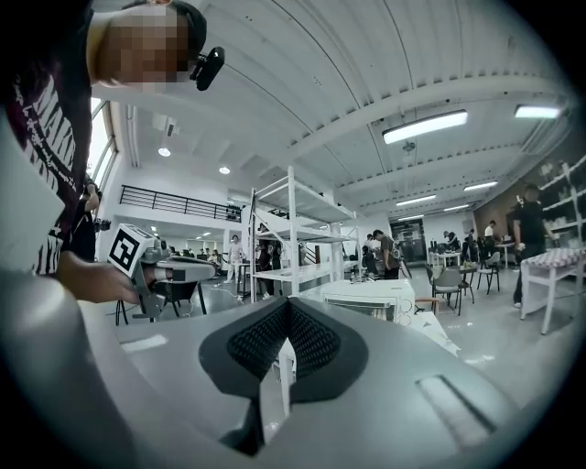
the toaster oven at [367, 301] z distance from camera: 50.0cm.
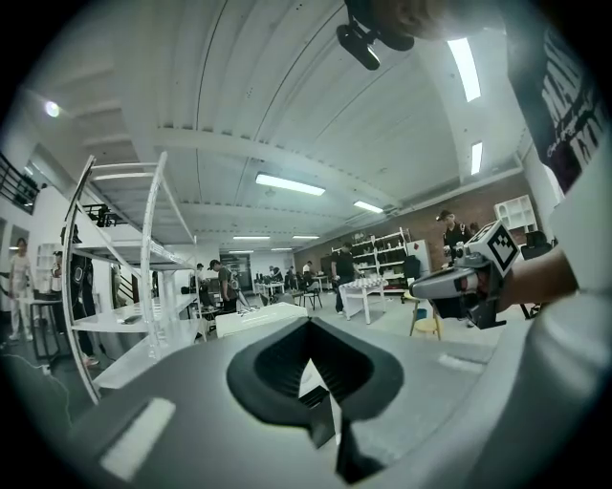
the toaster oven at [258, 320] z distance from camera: 58.0cm.
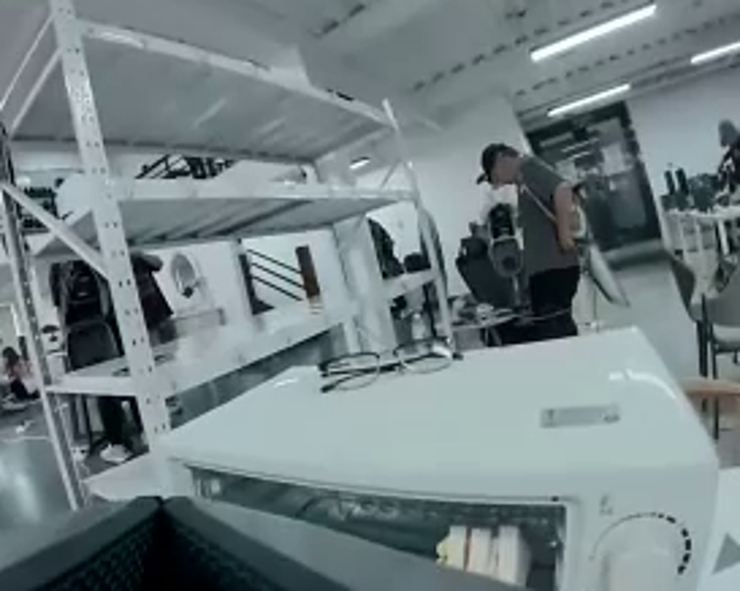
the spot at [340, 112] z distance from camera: 186.2cm.
